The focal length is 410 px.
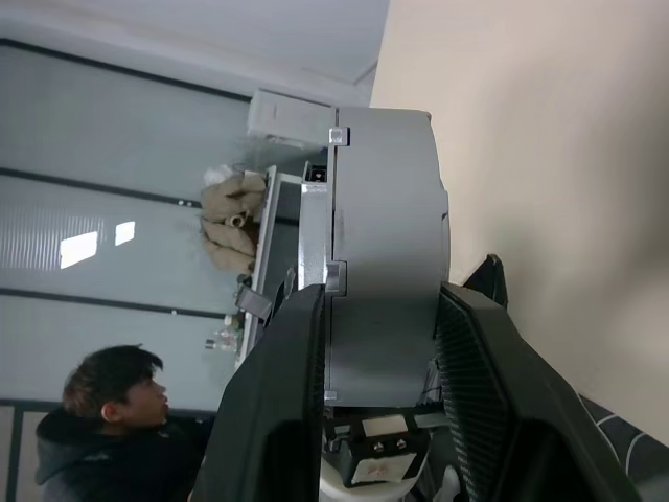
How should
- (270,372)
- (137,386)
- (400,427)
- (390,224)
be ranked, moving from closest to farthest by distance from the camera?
(270,372)
(390,224)
(400,427)
(137,386)

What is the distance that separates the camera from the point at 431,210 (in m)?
0.09

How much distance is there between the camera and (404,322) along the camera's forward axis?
0.09m

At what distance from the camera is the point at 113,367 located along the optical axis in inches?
37.27

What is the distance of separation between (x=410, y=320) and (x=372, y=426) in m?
0.09

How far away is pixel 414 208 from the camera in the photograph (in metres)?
0.09

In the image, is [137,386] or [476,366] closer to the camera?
[476,366]

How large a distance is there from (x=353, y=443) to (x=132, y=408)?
0.93 m

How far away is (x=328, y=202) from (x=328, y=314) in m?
0.03

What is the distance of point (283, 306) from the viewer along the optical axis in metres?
0.08

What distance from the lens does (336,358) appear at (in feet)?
0.32

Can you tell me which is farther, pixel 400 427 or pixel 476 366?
pixel 400 427

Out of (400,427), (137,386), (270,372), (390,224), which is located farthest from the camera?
(137,386)

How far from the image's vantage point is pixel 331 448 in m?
0.17

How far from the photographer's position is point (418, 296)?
9.0cm

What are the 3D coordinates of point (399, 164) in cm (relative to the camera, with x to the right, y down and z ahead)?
(1.6, -2.1, 9.8)

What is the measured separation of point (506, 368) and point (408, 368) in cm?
3.7

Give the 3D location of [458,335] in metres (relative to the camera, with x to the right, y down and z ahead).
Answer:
(0.024, 0.015, 0.079)

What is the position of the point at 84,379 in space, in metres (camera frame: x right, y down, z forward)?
(-0.578, 0.287, 0.945)

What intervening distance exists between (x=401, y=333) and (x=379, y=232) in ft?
0.08

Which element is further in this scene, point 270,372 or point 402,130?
point 402,130

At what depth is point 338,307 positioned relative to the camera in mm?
91

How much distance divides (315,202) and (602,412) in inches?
6.32
